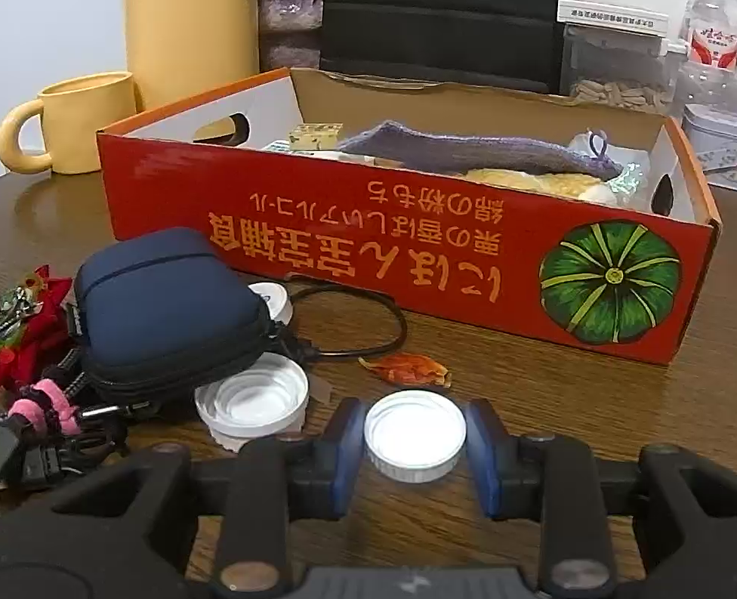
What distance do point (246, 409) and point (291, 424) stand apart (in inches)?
0.67

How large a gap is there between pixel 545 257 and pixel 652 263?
1.79 inches

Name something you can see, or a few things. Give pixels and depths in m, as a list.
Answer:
- navy zip pouch (169, 314): 0.196 m
- open red cardboard box (420, 253): 0.251 m
- small white lid (414, 435): 0.133 m

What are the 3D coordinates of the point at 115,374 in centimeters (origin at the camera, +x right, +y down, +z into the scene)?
(-8.7, 2.6, 18.0)

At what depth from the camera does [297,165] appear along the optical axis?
252 mm

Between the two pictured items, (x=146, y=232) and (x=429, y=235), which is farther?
(x=146, y=232)

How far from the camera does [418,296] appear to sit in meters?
0.264

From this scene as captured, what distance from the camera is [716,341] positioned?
24.8cm

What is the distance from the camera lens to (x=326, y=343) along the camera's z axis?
0.252 m

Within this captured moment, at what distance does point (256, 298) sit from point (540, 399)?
0.119 meters

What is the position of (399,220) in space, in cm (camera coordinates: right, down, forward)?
(1.4, -3.4, 24.6)

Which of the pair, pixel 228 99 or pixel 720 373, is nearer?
pixel 720 373

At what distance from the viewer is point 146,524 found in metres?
0.068

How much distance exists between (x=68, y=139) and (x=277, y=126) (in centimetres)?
19.8

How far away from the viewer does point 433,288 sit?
25.8cm

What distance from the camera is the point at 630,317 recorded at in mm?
224

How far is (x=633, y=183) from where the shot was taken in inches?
12.05

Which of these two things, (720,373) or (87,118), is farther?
(87,118)
